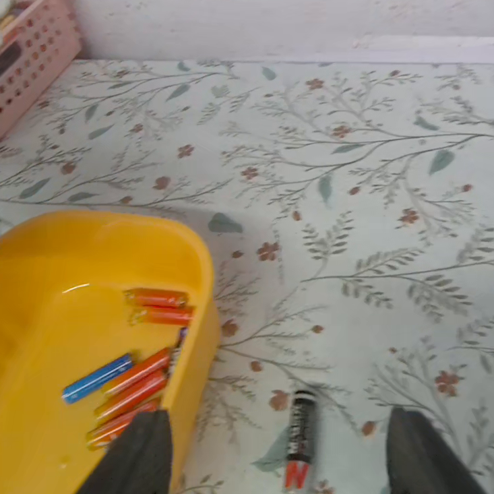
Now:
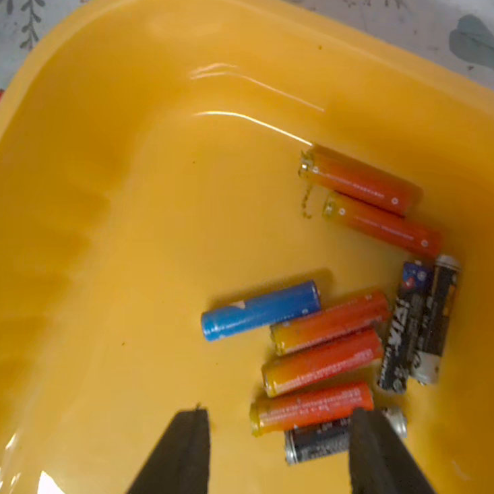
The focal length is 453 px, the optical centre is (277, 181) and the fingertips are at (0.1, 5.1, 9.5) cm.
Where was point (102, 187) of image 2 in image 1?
[18, 337]
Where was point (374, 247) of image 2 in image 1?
[165, 328]
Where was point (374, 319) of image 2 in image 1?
[161, 363]
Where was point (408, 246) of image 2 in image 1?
[181, 322]
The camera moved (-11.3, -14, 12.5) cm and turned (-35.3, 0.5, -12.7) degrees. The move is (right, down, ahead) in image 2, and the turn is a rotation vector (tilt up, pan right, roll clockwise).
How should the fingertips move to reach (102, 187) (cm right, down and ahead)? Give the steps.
In image 1: (18, 337)
Lens distortion: small, but non-square pixels can throw off triangulation
Depth ~ 16.7 cm
Right of the camera = (x - centre x) * depth / focal length = (102 - 277) * 16.7 / 453 = -6.5 cm
Down from the camera = (y - centre y) * depth / focal length = (187 - 181) * 16.7 / 453 = 0.2 cm
Offset = (right, down, depth) - fingertips = (-6.5, 0.2, 16.7) - (0.1, 5.1, 9.5) = (-6.6, -4.9, 7.2) cm
Would closing now pinch that exact spot? no
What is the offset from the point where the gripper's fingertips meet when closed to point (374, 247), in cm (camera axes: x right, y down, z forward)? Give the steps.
In image 1: (165, 328)
Lens distortion: small
With the camera's turn undone = (165, 328) rotated by (35.3, -0.5, 12.7) degrees = (161, 12)
Parallax in y = 12 - 247 = -235 px
Pixels from centre = 12 - 181 = -169 px
Depth = (focal length * move down - pixels from centre * move ahead) / parallax = (453 * (-14) - (-169) * 12.5) / (-235) = (-6342 - (-2112.5)) / (-235) = -4229.5 / (-235) = 18.0 cm
Right of the camera ~ 3.9 cm
Down from the camera ~ 2.4 cm
Offset = (right, down, depth) - fingertips = (3.9, 2.4, 18.0) - (0.1, 5.1, 9.5) = (3.8, -2.7, 8.5) cm
Would closing now pinch that exact spot? no
